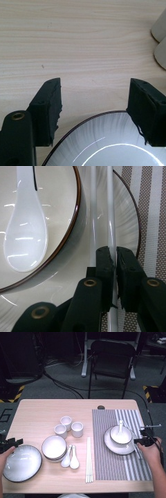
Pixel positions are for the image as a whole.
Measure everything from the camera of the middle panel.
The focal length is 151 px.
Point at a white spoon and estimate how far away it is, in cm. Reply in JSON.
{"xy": [25, 235], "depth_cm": 12.7}
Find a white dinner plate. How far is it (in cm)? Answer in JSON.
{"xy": [128, 225], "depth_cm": 13.2}
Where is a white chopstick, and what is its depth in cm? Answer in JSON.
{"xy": [110, 210], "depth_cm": 11.1}
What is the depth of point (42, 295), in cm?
14.2
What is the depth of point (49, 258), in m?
0.079
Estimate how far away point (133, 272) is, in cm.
7.3
